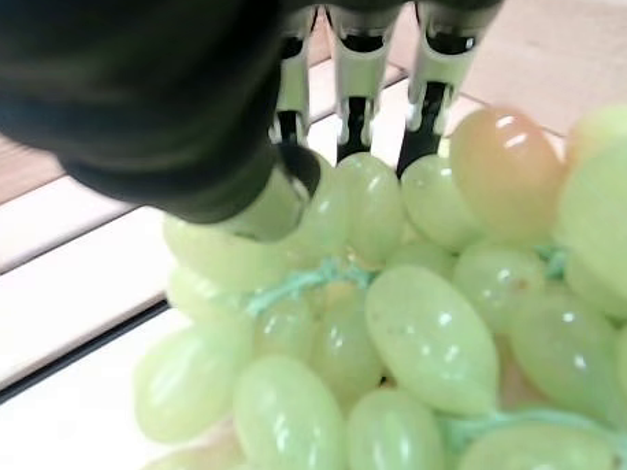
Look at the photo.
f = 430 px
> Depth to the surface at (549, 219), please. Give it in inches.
4.3 inches
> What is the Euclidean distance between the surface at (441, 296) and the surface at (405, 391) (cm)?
2.4 centimetres
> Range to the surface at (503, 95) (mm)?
255 millimetres
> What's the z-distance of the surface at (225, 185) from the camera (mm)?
70 millimetres
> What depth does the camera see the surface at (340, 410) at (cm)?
11.4 centimetres
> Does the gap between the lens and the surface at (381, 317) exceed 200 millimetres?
no
